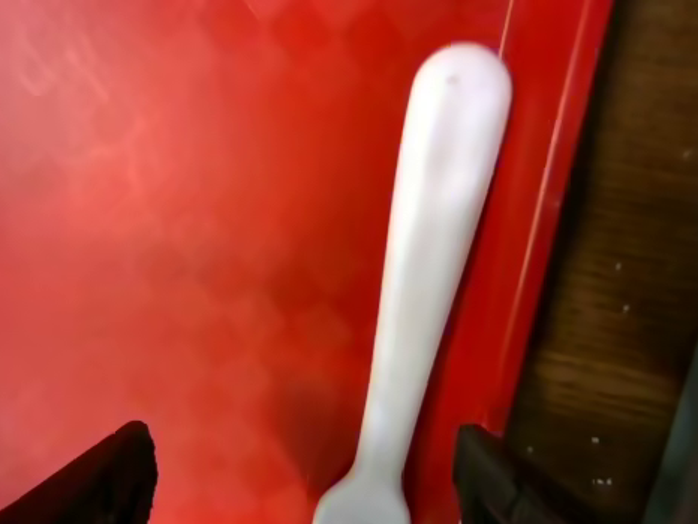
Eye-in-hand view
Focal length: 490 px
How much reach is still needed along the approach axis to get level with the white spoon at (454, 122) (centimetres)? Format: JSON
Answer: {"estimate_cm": 4.0}
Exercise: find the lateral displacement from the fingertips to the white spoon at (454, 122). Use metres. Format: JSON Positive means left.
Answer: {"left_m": -0.034}
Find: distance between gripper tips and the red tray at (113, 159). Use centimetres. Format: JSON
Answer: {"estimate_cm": 8.6}
